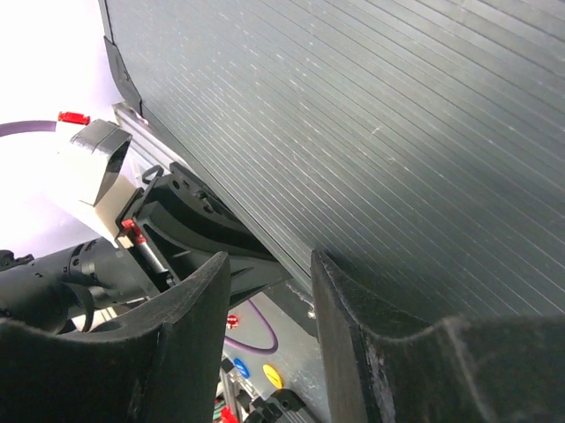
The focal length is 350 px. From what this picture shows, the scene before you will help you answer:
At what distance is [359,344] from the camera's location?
0.057 m

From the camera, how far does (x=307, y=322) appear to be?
1.317ft

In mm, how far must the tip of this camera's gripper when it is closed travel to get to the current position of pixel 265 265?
113

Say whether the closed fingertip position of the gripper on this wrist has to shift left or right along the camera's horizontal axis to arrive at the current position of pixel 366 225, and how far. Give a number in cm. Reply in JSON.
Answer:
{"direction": "right", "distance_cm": 3.1}

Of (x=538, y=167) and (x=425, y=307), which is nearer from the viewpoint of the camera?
(x=538, y=167)

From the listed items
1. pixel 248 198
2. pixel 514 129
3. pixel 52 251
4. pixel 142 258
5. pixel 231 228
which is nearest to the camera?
pixel 514 129

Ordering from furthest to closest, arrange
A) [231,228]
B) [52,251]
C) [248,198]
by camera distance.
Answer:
[52,251]
[231,228]
[248,198]

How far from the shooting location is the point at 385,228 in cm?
10.1

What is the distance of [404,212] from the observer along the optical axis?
9.3 centimetres

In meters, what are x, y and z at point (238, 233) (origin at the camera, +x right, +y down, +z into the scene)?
(-0.036, 0.015, 0.266)

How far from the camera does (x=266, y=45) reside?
10.5cm

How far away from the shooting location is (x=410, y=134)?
0.081 m

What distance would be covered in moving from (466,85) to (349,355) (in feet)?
0.189

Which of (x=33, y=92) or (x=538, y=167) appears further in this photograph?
(x=33, y=92)

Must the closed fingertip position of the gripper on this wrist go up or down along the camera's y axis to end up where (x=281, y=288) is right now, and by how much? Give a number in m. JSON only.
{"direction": "down", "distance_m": 0.070}

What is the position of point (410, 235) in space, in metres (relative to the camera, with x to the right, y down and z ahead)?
(0.035, 0.006, 0.096)

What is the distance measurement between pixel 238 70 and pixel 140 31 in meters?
0.076

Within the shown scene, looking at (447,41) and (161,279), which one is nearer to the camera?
(447,41)

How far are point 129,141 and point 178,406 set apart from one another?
184 millimetres

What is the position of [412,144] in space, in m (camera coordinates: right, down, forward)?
(0.030, -0.017, 0.082)

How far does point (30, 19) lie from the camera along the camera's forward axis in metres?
0.457

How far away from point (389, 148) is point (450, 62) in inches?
0.96

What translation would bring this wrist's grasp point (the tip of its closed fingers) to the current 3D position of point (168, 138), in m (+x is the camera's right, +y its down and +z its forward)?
(-0.061, -0.063, 0.048)

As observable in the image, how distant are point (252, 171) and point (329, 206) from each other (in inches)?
1.62

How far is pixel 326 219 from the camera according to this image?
0.120 meters

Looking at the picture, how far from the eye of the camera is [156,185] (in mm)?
251

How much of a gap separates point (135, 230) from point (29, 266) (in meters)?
0.104
